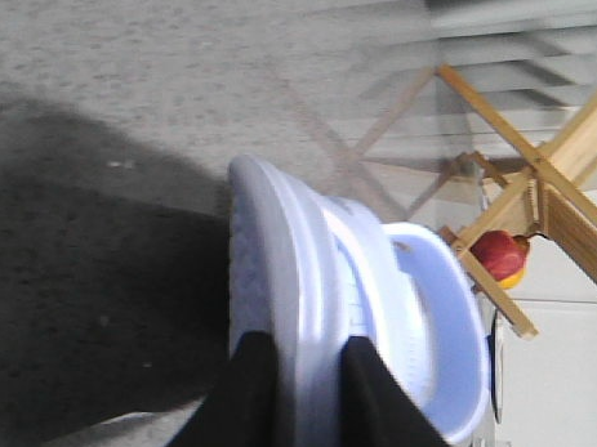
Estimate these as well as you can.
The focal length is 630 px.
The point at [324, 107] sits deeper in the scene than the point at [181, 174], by 6.7 in.
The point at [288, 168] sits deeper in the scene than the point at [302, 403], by 10.6 in.
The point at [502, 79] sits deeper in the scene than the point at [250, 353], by 38.0 in.
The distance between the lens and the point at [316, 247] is 4.6 in.
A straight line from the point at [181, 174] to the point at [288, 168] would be 4.6 in long.
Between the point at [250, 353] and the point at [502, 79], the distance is 41.8 in.
